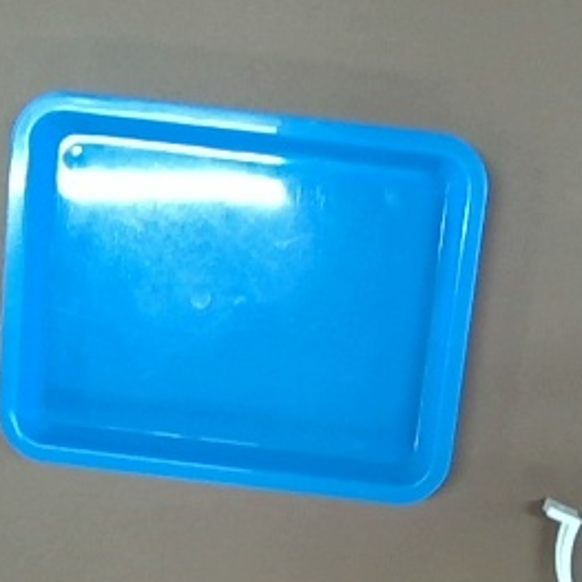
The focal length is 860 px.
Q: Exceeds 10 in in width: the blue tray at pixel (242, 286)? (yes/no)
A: Yes.
